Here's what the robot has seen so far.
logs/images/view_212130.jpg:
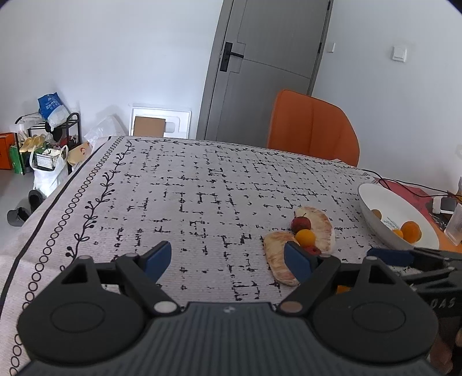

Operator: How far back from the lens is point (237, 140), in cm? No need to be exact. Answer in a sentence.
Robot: The camera is separated from point (237, 140) by 176 centimetres.
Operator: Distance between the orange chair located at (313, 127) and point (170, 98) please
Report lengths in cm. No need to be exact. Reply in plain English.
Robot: Straight-line distance, the orange chair located at (313, 127) to point (170, 98): 114 centimetres.
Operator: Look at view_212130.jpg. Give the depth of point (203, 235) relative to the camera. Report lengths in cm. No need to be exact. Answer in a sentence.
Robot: The depth at point (203, 235) is 23 centimetres.
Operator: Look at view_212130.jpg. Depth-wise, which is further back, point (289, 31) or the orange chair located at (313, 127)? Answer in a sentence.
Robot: Checking point (289, 31) against the orange chair located at (313, 127), the farther from the camera turns out to be point (289, 31).
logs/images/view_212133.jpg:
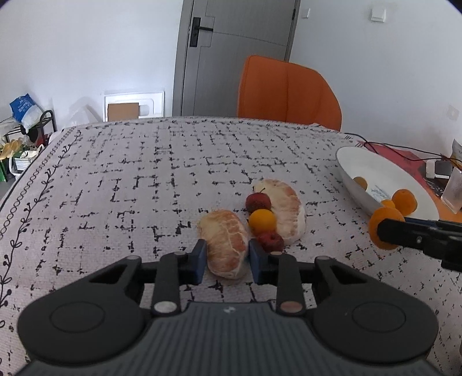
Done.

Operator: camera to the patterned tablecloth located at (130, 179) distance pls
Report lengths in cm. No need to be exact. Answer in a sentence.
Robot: By my estimate, the patterned tablecloth located at (130, 179) is 23 centimetres from the camera.
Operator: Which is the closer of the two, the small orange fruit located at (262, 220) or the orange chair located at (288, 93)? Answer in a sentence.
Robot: Of the small orange fruit located at (262, 220) and the orange chair located at (288, 93), the one in front from the camera's view is the small orange fruit.
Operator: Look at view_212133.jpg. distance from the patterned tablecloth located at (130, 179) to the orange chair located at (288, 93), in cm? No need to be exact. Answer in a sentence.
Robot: A straight line from the patterned tablecloth located at (130, 179) to the orange chair located at (288, 93) would be 71 centimetres long.
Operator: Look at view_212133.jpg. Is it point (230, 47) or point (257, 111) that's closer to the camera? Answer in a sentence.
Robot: Of point (230, 47) and point (257, 111), the shallower in depth is point (257, 111).
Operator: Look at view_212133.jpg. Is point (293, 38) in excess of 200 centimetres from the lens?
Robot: no
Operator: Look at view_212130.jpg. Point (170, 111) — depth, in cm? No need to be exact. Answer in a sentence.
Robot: Point (170, 111) appears at a camera distance of 153 centimetres.
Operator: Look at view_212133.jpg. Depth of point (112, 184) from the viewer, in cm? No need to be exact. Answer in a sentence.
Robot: Looking through the camera, point (112, 184) is about 22 centimetres away.
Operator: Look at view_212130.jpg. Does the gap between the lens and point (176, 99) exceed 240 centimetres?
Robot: no
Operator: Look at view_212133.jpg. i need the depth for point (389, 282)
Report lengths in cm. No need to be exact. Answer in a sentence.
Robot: The camera sees point (389, 282) at a depth of 16 centimetres.
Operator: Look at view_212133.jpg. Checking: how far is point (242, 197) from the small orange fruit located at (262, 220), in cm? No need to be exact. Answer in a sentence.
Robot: The 3D distance between point (242, 197) and the small orange fruit located at (262, 220) comes to 5 centimetres.
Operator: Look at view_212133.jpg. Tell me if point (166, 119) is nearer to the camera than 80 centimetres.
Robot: yes
